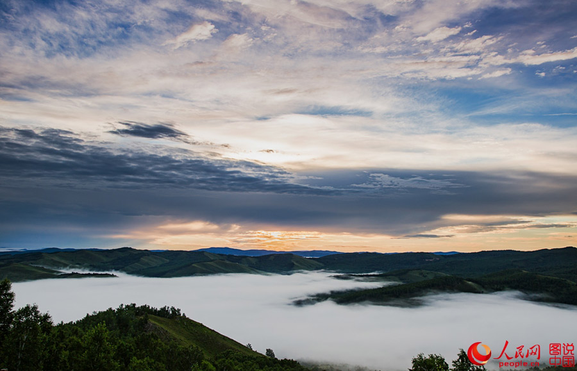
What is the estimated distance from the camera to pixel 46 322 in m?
70.4

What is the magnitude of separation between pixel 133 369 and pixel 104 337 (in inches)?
340

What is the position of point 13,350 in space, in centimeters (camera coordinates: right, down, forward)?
(-4463, 2670, 6053)

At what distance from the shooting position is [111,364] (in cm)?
6856

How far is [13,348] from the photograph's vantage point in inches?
2387

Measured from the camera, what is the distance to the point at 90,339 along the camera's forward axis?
75.6 meters

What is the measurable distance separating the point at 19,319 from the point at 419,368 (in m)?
69.7

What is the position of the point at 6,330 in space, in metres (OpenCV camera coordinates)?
(-46.93, 24.08, 62.06)

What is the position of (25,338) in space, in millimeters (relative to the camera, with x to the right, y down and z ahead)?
(-43534, 25240, 61781)

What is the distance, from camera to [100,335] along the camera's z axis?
240 ft

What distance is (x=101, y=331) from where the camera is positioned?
7494cm

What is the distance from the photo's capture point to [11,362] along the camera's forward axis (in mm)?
60406

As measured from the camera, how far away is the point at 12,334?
62344mm

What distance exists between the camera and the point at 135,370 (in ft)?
234

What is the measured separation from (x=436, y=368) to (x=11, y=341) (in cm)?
7193
